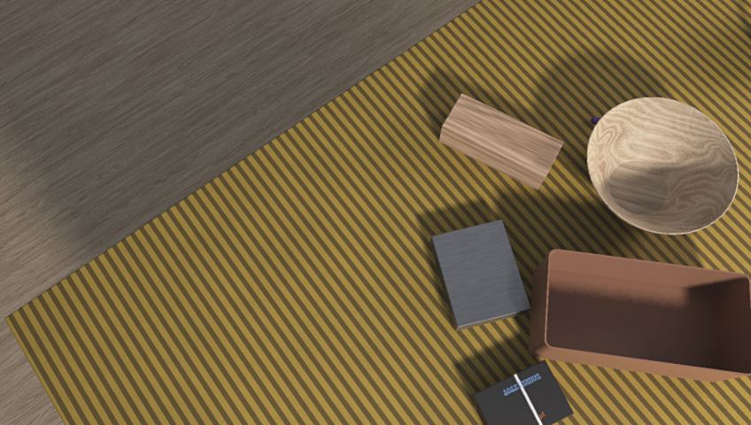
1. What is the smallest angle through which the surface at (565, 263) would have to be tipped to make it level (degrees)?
90°
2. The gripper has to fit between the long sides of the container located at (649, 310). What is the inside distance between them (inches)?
4 inches
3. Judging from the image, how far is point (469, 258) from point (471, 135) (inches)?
5 inches
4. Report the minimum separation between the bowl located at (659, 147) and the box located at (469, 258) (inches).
4 inches
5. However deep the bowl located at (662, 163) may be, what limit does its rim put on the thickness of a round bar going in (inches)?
6 inches
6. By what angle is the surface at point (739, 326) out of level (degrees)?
90°
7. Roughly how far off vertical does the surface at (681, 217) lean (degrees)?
36°
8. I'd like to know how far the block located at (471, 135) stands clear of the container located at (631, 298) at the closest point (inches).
4 inches
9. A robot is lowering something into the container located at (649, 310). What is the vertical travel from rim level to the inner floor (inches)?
3 inches
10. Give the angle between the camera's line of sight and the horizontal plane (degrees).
70°
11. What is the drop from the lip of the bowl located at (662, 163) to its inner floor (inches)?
3 inches
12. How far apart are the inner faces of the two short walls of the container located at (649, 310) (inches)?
8 inches
